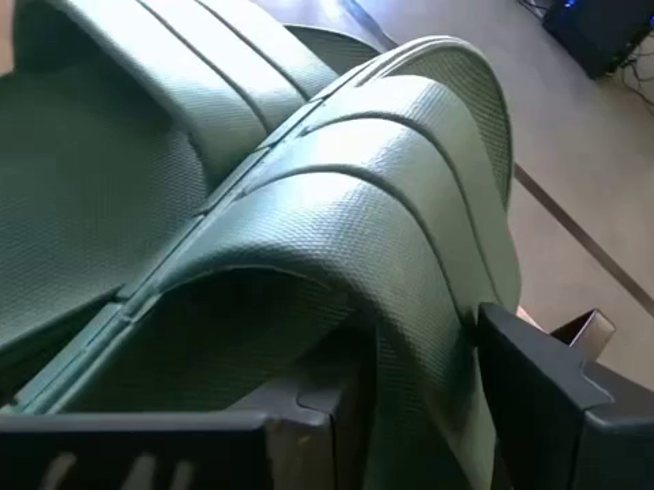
Operator: can u tell if the sage green slide at pixel (354,204) is left or right of gripper
Answer in JSON.
Robot: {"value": "left"}
